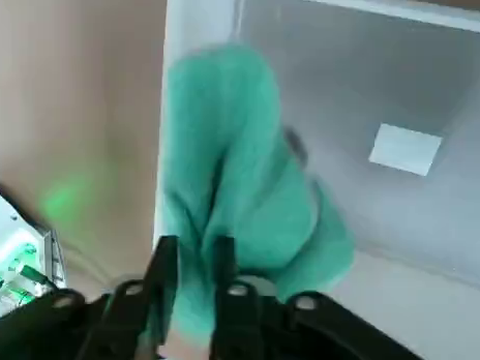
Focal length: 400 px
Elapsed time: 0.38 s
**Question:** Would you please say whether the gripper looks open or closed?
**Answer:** Partly open, around the fabric

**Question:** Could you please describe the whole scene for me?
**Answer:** A dark gripper at the bottom of the view is at a crumpled green cloth. Behind it are a grey surface with a pale border and a small white rectangle, and a tan surface on the left. A white device with glowing green lights is partly visible at the left edge, and the image is somewhat blurry.

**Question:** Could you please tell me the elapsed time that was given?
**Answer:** 0.38 s

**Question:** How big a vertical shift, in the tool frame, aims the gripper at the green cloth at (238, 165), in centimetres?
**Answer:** up: 3.6 cm

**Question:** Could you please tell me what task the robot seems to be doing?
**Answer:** Picking up or moving a cloth

